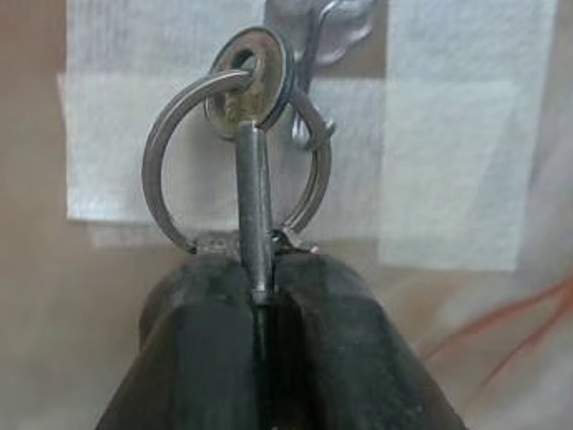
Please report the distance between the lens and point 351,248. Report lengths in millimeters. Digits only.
140

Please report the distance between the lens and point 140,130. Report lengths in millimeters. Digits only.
118

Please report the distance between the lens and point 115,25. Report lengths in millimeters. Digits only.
111

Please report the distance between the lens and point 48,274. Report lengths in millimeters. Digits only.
126

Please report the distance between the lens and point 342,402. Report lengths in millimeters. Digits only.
64

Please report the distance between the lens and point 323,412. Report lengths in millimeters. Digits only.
64

